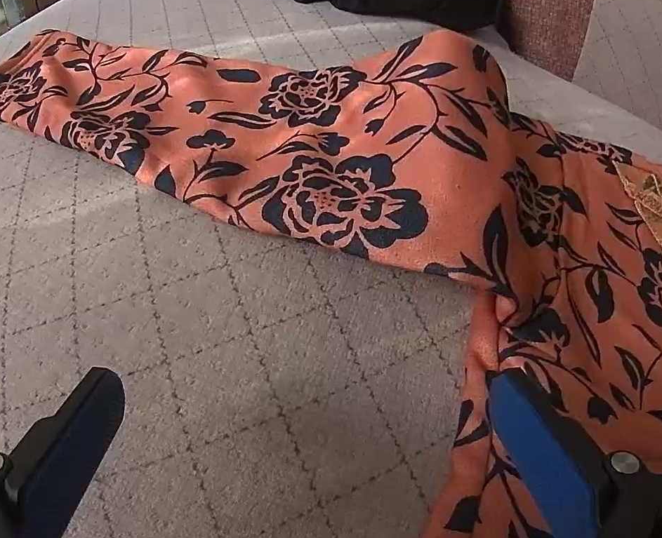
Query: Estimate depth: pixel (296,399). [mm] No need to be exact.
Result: 147 millimeters
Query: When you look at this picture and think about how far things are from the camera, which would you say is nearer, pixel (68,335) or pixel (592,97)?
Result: Pixel (68,335)
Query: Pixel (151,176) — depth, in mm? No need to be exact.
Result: 198 millimeters
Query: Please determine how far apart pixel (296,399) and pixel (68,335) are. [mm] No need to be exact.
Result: 92 millimeters
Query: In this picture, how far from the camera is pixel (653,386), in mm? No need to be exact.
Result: 164 millimeters
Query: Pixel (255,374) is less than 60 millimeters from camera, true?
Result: No
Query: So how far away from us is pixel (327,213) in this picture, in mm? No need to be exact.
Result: 171 millimeters
